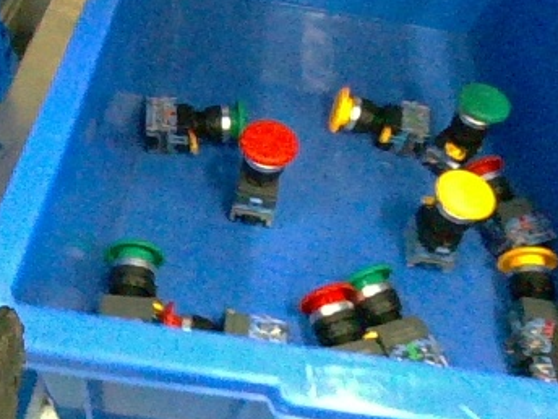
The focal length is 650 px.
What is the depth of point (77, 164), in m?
0.31
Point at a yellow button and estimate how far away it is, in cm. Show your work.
Pixel: (464, 197)
Edges: (435, 196), (495, 196)
Size in the image = 495 - 435 = 60 px
Physical size ~ 4.0 cm
Distance = focal length * physical size / size in the image = 650 * 4.0 / 60 = 43.3 cm
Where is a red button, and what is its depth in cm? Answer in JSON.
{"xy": [268, 145], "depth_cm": 42.5}
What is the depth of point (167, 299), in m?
0.42
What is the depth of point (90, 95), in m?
0.31
